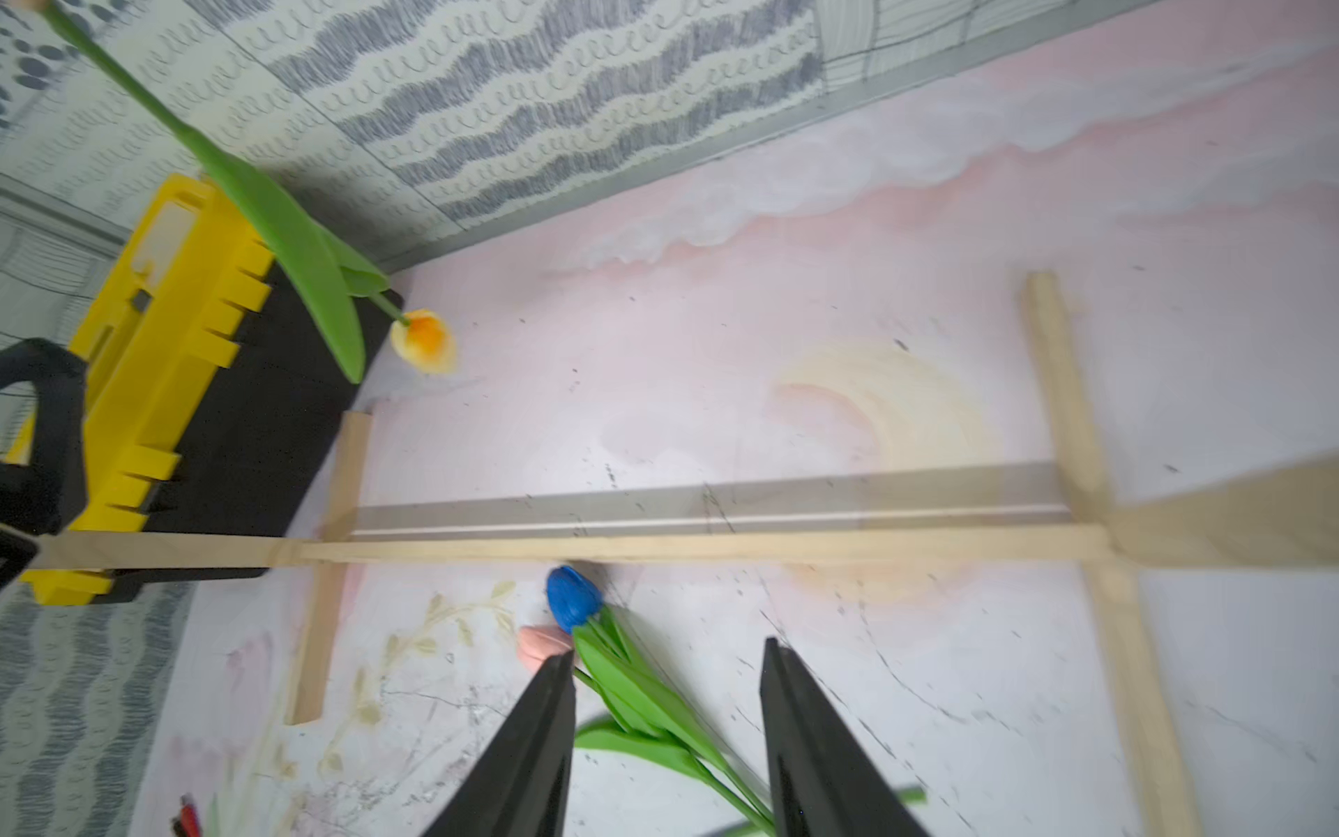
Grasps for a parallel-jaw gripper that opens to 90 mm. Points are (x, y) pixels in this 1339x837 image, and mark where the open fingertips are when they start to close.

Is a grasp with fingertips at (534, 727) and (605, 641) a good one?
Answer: No

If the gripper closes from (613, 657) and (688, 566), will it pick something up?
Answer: No

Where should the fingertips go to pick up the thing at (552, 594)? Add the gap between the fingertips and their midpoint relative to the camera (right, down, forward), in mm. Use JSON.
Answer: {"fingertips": [[579, 737], [654, 644]], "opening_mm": 78, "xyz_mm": [-31, 173, 308]}

